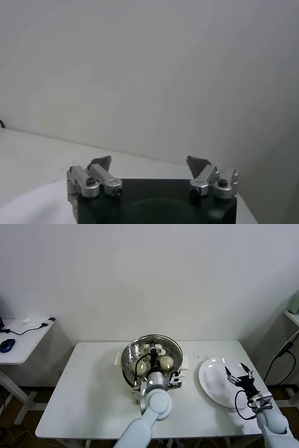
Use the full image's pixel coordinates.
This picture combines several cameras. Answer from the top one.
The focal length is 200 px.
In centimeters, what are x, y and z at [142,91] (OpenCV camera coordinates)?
(-2.0, -5.2, 52.4)

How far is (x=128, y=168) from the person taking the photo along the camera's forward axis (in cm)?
46.8

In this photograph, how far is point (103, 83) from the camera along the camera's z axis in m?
0.53

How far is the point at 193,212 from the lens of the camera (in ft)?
0.43

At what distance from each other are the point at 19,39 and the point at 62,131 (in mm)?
274

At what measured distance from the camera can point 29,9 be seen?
511 mm

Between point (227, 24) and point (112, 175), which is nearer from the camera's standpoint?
point (112, 175)

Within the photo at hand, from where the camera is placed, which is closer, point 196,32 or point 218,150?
point 196,32

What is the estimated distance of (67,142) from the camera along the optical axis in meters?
0.55

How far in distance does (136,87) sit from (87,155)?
211mm

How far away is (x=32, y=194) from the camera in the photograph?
26.9 centimetres

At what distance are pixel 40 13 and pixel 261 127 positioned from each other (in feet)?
2.10

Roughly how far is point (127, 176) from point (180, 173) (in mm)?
139

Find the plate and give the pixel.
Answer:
(16, 207)

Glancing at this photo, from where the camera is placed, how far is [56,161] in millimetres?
432

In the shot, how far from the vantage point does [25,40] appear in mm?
523

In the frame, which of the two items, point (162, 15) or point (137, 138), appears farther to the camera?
point (137, 138)

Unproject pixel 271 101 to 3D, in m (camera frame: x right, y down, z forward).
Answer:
(0.301, -0.024, 0.509)
